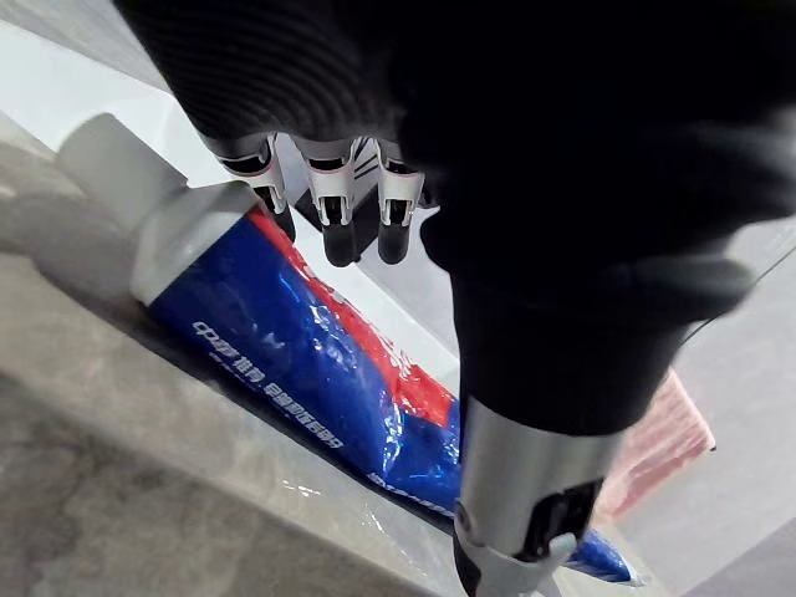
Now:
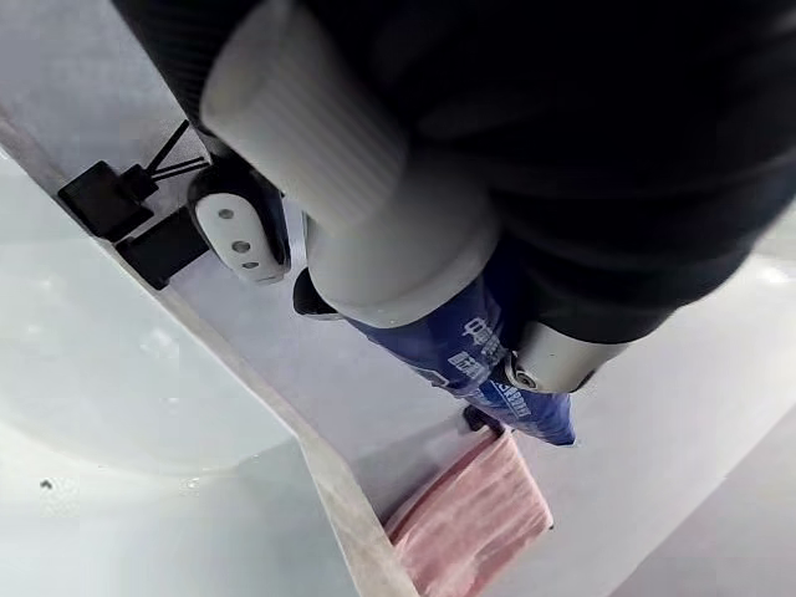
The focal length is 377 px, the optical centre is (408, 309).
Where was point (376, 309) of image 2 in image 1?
moved
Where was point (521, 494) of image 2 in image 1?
[678, 415]
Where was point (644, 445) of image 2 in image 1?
out of view
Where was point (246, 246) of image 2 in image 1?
moved
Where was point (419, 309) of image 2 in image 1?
moved
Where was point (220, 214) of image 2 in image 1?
moved
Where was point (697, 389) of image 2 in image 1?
out of view
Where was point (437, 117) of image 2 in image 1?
moved
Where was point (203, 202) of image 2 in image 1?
moved
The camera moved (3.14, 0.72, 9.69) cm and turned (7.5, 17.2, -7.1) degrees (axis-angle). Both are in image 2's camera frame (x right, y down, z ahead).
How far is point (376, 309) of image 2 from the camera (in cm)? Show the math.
Same point in image 1: it moved, so can't triangulate
Estimated depth ~ 7.8 cm
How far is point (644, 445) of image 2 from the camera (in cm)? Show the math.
Same point in image 1: out of view, so can't triangulate
Estimated depth ~ 83.9 cm
